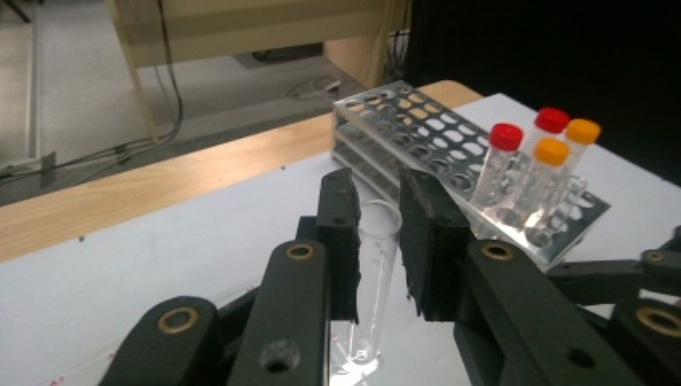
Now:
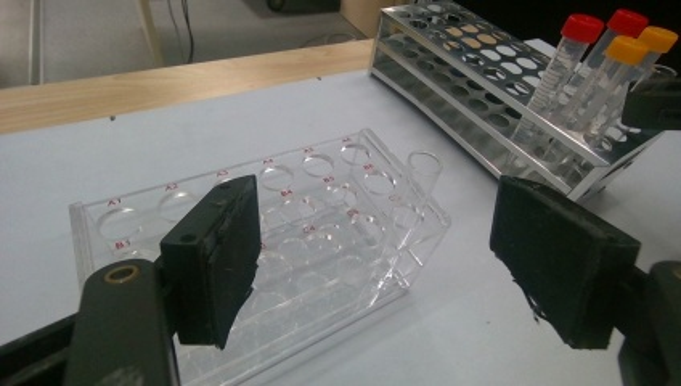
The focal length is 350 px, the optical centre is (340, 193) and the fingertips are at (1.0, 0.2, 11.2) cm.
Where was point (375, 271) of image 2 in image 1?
out of view
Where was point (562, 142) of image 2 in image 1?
[504, 239]
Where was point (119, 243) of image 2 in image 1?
out of view
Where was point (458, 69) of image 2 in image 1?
[405, 163]
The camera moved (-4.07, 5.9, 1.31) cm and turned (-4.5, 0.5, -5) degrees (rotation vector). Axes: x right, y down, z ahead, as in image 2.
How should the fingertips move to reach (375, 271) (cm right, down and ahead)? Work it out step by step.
Match in image 1: out of view, so can't triangulate
Depth ≈ 17.7 cm
Right of the camera = (x − centre x) × depth / focal length = (375 − 340) × 17.7 / 350 = 1.8 cm
Down from the camera = (y − centre y) × depth / focal length = (271 − 193) × 17.7 / 350 = 3.9 cm
Offset = (right, down, depth) − fingertips = (1.8, 3.9, 17.7) − (1.0, 0.2, 11.2) = (0.8, 3.7, 6.5) cm
If I closed now, would that point be between the fingertips? no
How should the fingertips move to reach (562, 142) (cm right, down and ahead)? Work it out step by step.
Match in image 1: (504, 239)
Lens distortion: small
With the camera's turn undone = (504, 239) rotated by (4.5, -0.5, 5) degrees = (496, 225)
Shift in y = 225 − 142 = 83 px
Pixels from centre = 225 − 193 = 32 px
Depth = (focal length × move down − pixels from centre × move ahead) / shift = (350 × 5.9 − 32 × 1.31) / 83 = (2065 − 41.92) / 83 = 2023.08 / 83 = 24.4 cm
Right of the camera ≈ 15.7 cm
Down from the camera ≈ -3.6 cm
Offset = (right, down, depth) − fingertips = (15.7, -3.6, 24.4) − (1.0, 0.2, 11.2) = (14.7, -3.8, 13.2) cm
If I closed now, would that point be between the fingertips? no
